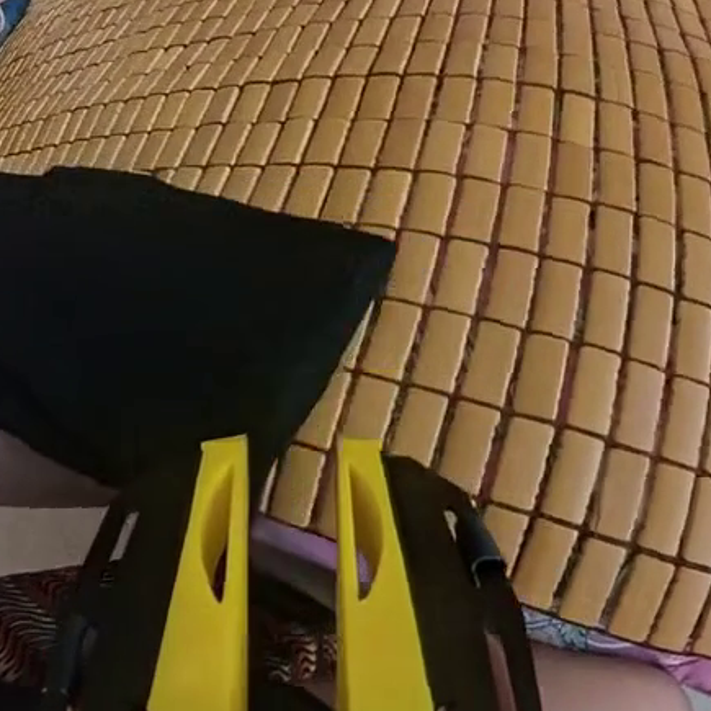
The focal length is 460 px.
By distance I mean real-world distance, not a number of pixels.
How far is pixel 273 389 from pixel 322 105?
0.19 metres

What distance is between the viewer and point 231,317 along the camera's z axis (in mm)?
233

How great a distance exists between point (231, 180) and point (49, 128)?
0.847ft

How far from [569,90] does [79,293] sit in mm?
327

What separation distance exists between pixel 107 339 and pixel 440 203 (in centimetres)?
20.3

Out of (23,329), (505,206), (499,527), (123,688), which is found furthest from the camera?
(23,329)

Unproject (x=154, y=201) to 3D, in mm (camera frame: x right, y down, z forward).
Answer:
(-126, -104, 276)

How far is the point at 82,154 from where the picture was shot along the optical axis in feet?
1.08

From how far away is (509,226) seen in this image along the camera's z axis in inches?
8.65

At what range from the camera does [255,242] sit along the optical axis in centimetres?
24.4

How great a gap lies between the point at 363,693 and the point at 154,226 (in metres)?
0.28

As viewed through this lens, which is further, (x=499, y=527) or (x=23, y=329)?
(x=23, y=329)

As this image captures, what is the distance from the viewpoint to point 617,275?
0.20 meters

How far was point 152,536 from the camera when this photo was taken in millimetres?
77

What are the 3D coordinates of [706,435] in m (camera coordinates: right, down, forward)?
(0.160, 0.028, 0.173)

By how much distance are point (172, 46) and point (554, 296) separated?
394 millimetres

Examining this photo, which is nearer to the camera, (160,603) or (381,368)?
(160,603)

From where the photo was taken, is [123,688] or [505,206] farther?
[505,206]

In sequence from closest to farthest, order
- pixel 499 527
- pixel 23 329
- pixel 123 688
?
pixel 123 688, pixel 499 527, pixel 23 329

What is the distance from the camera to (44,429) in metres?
0.26

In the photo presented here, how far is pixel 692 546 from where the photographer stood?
161 millimetres

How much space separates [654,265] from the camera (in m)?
0.20

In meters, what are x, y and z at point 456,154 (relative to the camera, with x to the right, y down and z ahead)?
(0.056, -0.109, 0.238)
